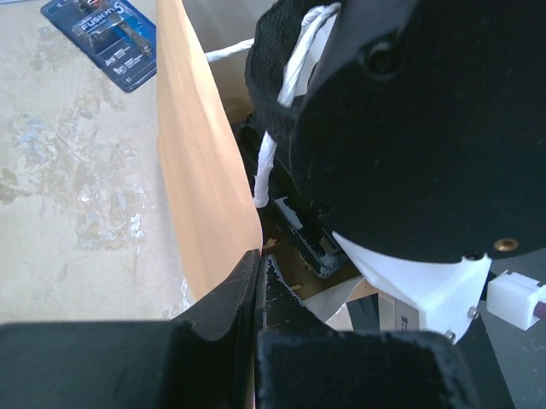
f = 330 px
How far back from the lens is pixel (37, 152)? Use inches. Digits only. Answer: 16.6
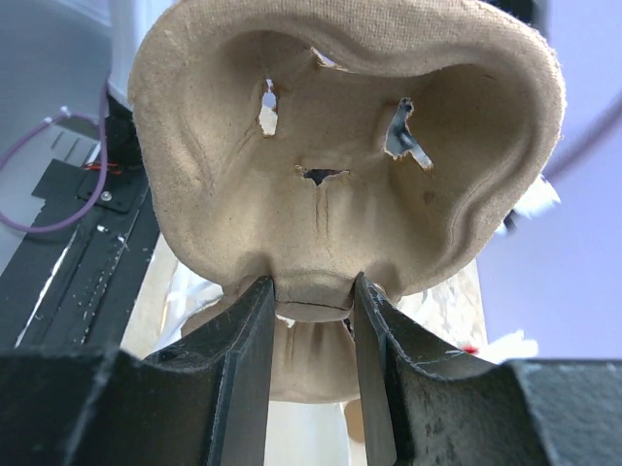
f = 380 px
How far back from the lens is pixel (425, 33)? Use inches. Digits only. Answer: 2.9
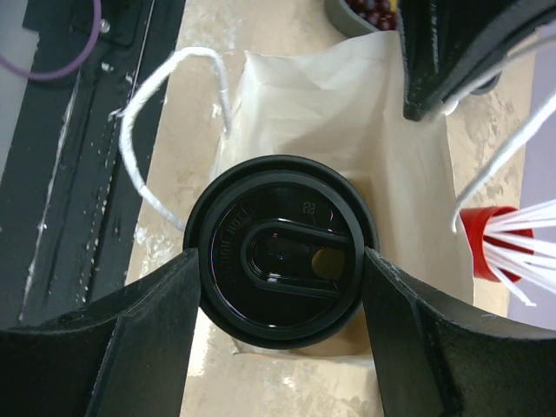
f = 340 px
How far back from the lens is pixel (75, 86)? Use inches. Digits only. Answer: 16.4
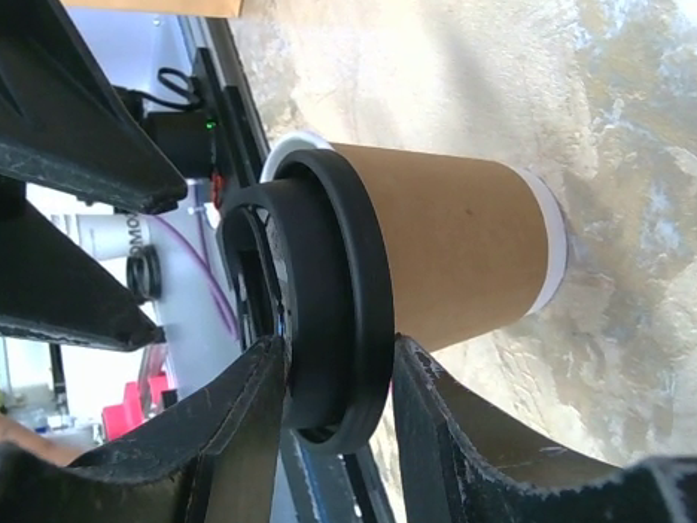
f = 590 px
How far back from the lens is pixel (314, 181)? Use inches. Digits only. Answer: 6.4
